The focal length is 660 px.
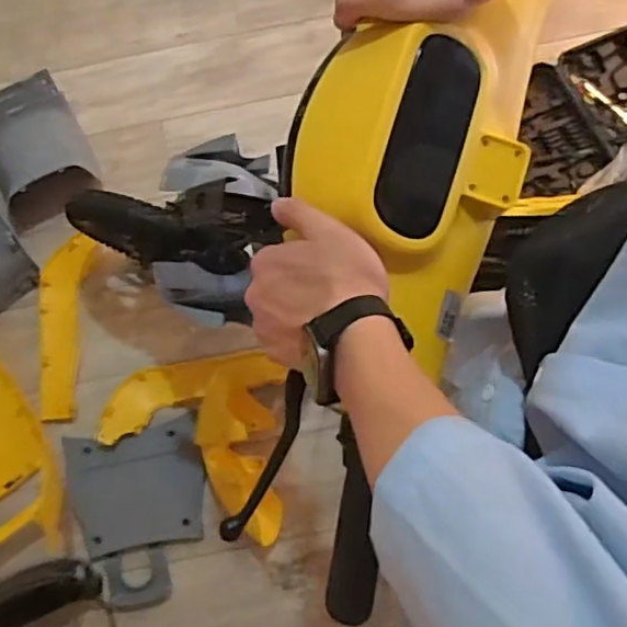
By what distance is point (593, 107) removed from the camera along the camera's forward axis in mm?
1633

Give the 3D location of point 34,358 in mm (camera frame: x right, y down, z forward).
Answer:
(-611, 100, 1408)

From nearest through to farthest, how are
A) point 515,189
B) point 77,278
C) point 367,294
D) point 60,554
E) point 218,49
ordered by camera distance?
point 367,294, point 515,189, point 60,554, point 77,278, point 218,49

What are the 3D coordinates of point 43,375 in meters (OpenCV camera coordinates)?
(-0.585, 0.134, 1.396)

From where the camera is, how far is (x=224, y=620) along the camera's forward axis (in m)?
1.33

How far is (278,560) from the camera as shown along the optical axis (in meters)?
1.35

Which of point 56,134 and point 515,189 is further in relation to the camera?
point 56,134

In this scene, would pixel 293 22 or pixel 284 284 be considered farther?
pixel 293 22

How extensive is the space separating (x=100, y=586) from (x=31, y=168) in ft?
3.15

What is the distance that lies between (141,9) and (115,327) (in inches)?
33.90

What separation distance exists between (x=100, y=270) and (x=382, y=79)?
3.720ft

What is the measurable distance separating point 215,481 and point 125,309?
17.07 inches

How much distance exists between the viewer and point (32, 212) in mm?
1439

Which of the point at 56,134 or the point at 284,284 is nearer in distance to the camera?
the point at 284,284

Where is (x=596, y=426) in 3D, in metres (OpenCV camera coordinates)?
(0.127, 0.051, 0.316)

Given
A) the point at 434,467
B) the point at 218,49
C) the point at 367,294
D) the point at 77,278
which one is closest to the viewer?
the point at 434,467

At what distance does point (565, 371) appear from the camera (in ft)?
1.16

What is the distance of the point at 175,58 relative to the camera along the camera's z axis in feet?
5.25

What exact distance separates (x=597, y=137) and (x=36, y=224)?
1323 mm

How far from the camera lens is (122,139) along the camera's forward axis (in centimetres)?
158.0

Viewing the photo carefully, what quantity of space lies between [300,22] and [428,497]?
64.27 inches

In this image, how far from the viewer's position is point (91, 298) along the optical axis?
1.43 metres

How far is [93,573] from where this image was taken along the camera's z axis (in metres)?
1.31
